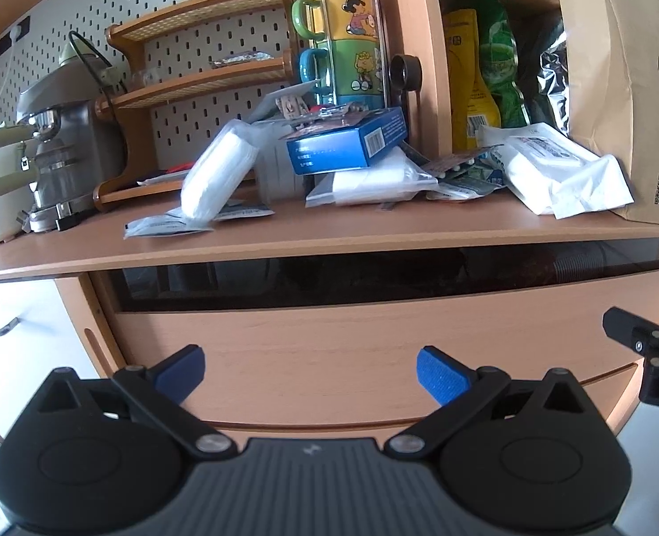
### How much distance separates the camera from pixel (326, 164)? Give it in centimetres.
~24.2 centimetres

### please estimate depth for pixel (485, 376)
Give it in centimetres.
~8.9 centimetres

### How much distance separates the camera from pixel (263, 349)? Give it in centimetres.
~29.3 centimetres

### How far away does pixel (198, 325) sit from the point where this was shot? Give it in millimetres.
~284 millimetres

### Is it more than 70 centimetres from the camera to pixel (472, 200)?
no

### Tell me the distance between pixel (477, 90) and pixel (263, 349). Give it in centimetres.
~40.0 centimetres

